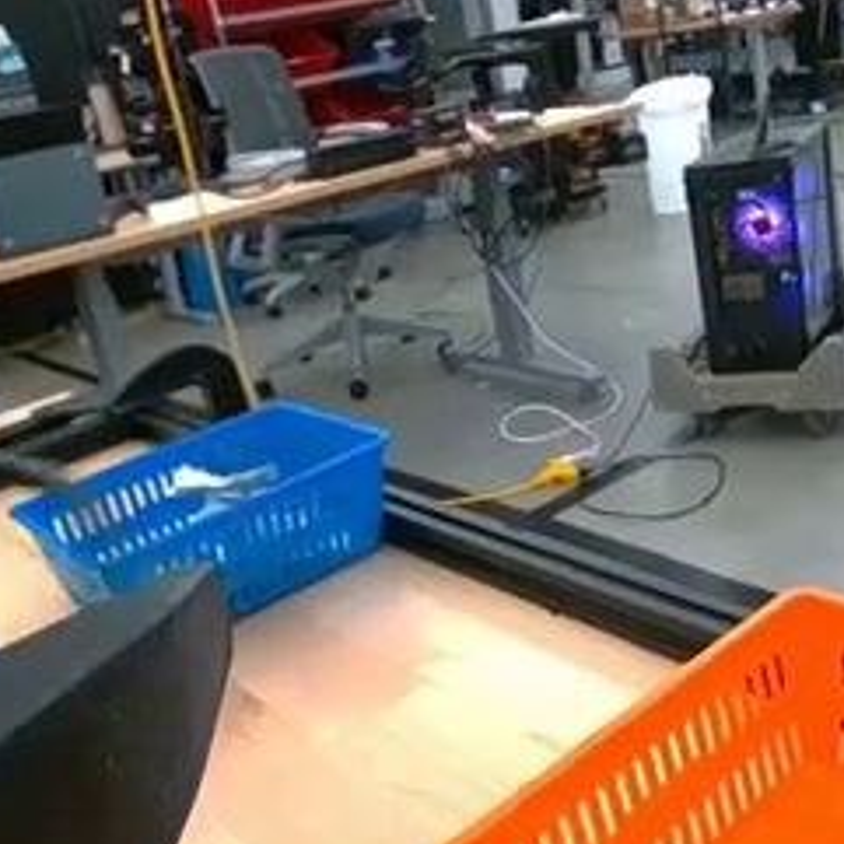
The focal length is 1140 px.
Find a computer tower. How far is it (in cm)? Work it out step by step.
Position in the image: (765, 187)
Edge pixels: (754, 136), (779, 370)
Apparent size = sqrt((779 - 754)^2 + (370 - 136)^2) = 235 px
Actual size: about 50.9 cm
Distance from the camera = focal length * actual size / apparent size = 1140 * 50.9 / 235 = 246.9 cm
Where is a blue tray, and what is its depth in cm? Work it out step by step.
Position in the image: (288, 544)
Edge pixels: (66, 583), (382, 460)
Apparent size = sqrt((382 - 66)^2 + (583 - 460)^2) = 339 px
Actual size: about 15.1 cm
Distance from the camera = focal length * actual size / apparent size = 1140 * 15.1 / 339 = 50.8 cm
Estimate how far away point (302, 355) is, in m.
3.552
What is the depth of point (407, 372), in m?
3.399
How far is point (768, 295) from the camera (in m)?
2.456
